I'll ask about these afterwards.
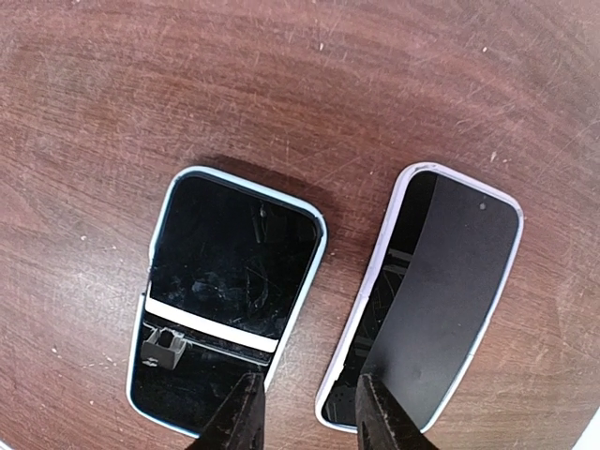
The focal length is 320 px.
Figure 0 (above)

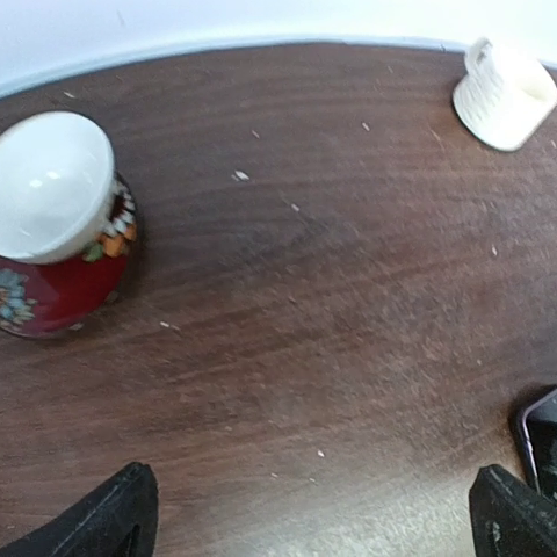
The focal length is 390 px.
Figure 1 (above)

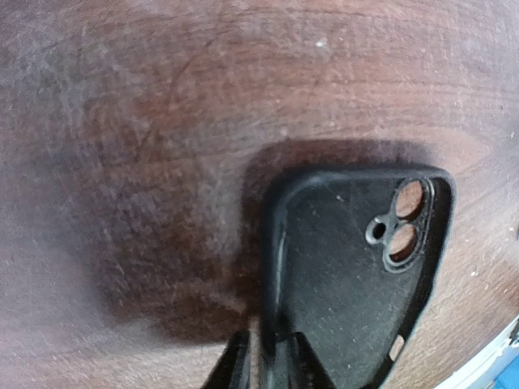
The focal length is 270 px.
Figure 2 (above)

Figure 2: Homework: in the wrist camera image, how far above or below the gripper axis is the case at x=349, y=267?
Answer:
up: 2.7 centimeters
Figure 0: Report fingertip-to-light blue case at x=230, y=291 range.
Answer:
about 6.5 centimeters
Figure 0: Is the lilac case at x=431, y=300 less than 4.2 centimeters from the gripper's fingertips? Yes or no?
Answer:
no
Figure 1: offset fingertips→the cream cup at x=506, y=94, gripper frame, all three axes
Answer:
right: 19.5 centimeters / up: 13.3 centimeters / forward: 32.3 centimeters
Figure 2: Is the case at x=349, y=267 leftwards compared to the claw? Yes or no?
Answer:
no
